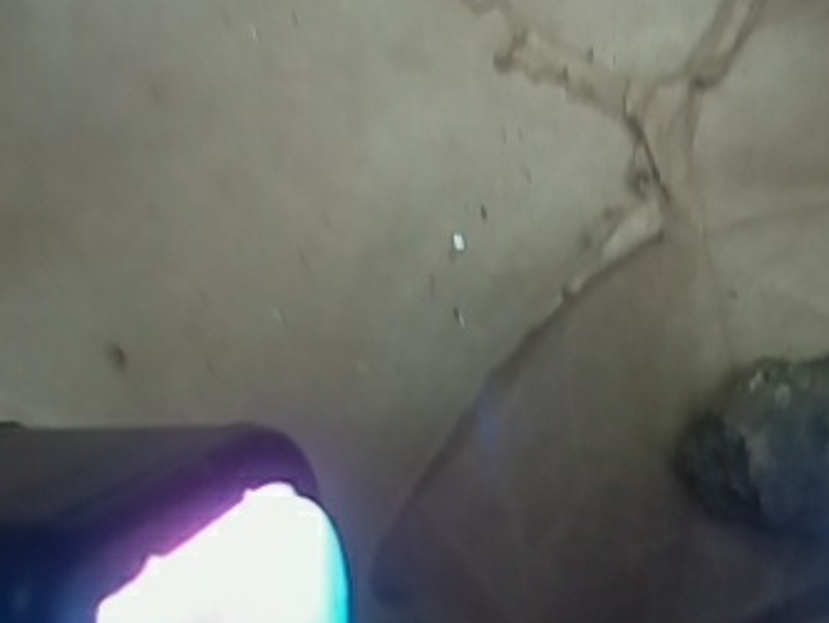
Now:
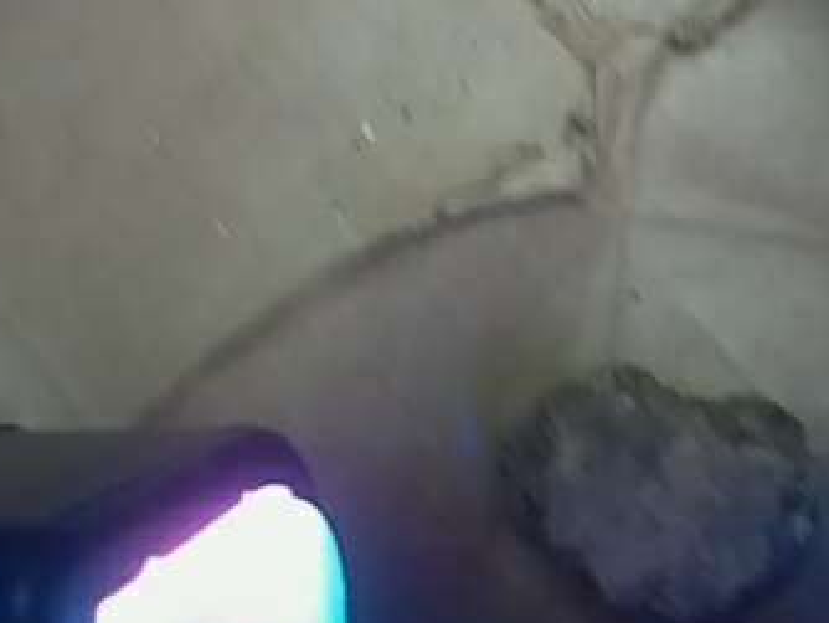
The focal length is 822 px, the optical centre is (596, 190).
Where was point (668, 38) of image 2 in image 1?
[694, 81]
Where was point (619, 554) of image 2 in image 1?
[825, 511]
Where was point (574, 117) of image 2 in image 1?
[638, 171]
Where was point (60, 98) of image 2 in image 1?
[173, 313]
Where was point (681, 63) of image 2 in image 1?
[707, 95]
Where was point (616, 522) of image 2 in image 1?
[815, 488]
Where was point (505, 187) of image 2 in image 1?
[605, 251]
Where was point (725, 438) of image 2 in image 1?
out of view
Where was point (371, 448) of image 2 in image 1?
[568, 500]
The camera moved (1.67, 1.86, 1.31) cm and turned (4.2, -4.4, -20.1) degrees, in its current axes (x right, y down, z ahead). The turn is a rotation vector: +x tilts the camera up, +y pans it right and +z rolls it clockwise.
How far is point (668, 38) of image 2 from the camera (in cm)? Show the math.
In image 1: (694, 81)
Lens distortion: small
Corrected for the turn = (694, 81) rotated by (-4.2, 4.4, 20.1) degrees = (778, 191)
Parallax in y = 191 - 38 = 153 px
Pixels from centre = 191 - 190 = 1 px
Depth = (focal length * move down - pixels from centre * move ahead) / parallax = (822 * 1.86 - 1 * 1.31) / 153 = (1528.92 - 1.31) / 153 = 1527.61 / 153 = 10.0 cm
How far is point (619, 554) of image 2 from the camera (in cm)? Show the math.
In image 1: (825, 511)
Lens distortion: small
Corrected for the turn = (825, 511) rotated by (-4.2, 4.4, 20.1) degrees = (759, 663)
Parallax in x = 759 - 619 = 140 px
Pixels from centre = 759 - 596 = 163 px
Depth = (focal length * move right - pixels from centre * move ahead) / parallax = (822 * 1.67 - 163 * 1.31) / 140 = (1372.74 - 213.53) / 140 = 1159.21 / 140 = 8.3 cm
